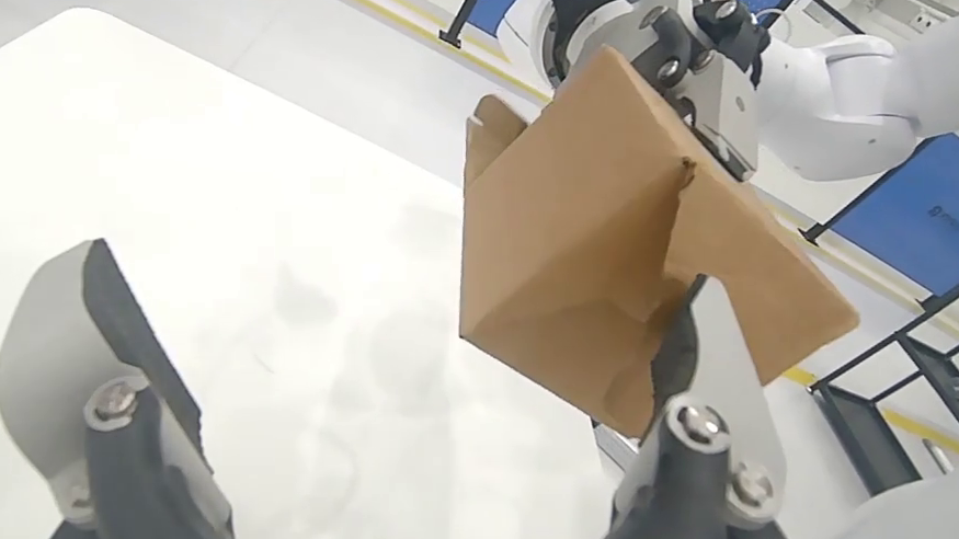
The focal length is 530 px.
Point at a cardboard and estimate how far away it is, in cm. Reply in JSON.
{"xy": [598, 208], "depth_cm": 13.2}
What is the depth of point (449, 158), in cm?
202.0
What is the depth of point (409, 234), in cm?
53.9
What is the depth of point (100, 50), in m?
0.493
